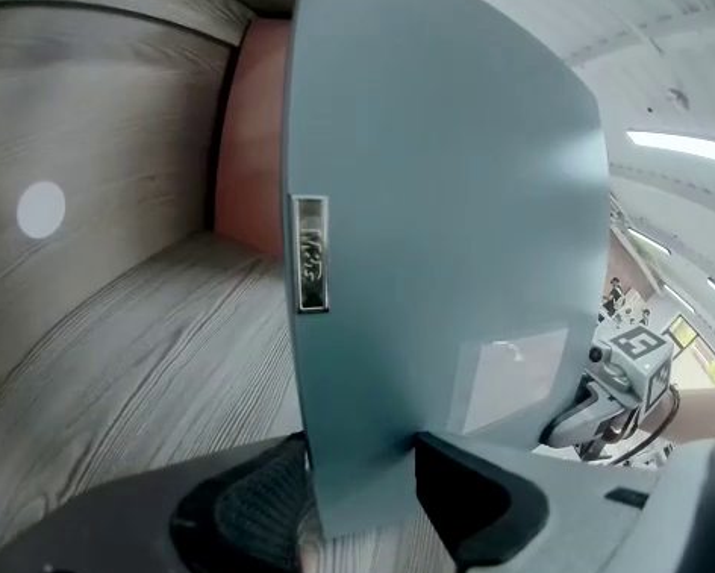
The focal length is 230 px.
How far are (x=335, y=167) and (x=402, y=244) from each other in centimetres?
2.9

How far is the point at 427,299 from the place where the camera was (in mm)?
75

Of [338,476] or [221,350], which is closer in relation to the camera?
[338,476]

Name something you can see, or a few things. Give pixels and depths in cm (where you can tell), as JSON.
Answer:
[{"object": "wooden desk", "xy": [129, 379]}, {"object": "blue-grey file box", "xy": [447, 211], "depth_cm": 7.3}]

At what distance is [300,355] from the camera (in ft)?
0.216

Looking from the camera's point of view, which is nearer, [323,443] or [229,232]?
[323,443]

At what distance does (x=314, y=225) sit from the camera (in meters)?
0.062

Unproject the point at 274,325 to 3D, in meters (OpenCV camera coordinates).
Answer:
(-0.095, 0.043, 0.251)

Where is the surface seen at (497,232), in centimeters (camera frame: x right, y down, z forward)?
(5.3, -2.2, 7.9)

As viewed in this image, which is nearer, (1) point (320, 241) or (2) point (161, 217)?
(1) point (320, 241)

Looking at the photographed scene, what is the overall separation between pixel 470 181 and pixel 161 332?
27.2 centimetres

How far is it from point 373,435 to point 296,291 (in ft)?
0.207

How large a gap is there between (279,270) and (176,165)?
0.205 metres

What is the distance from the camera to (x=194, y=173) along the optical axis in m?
0.282

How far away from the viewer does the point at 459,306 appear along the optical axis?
0.259 feet

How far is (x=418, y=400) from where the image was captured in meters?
0.080

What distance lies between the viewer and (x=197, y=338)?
7.78 inches

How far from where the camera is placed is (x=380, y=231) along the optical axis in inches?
2.64
